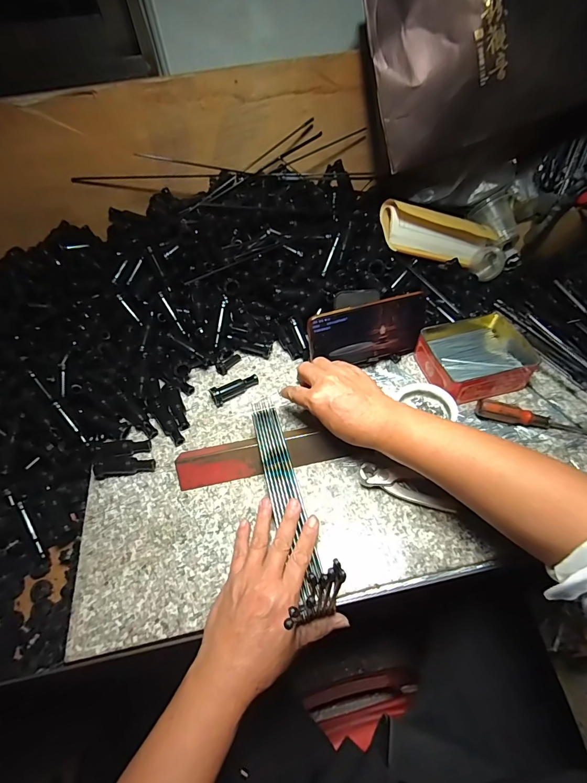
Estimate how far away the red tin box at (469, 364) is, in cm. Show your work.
Edge pixels: (423, 374), (534, 349)
True size ≈ 14.9 cm
Apparent size = √((534 - 423)² + (374 - 349)²) = 114 px
Focal length ≈ 370 px
Distance from the camera = focal length · true size / apparent size = 370 · 14.9 / 114 = 48.4 cm
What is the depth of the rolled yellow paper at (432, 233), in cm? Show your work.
Edge pixels: (379, 217), (499, 249)
True size ≈ 19.6 cm
Apparent size = √((499 - 379)² + (249 - 217)²) = 124 px
Distance from the camera = focal length · true size / apparent size = 370 · 19.6 / 124 = 58.5 cm
